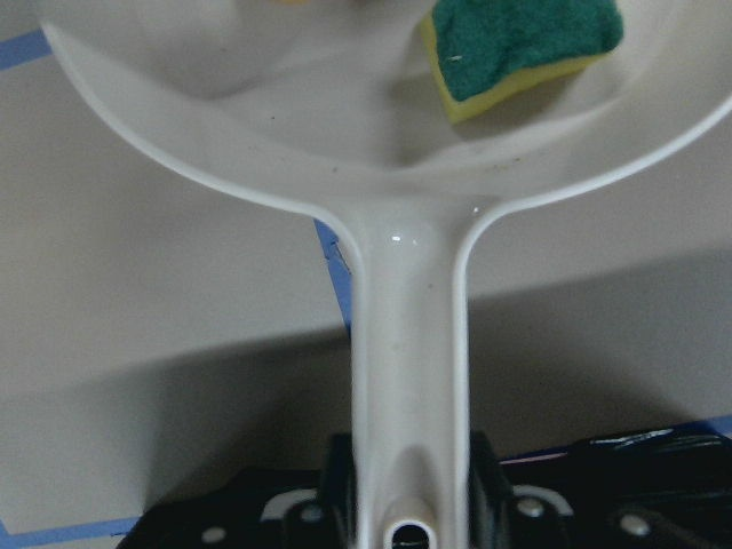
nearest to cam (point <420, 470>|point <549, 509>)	Point <549, 509>
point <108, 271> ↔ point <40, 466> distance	0.12 m
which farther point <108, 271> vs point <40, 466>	Point <40, 466>
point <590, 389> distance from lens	0.24 m
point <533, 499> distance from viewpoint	0.11 m
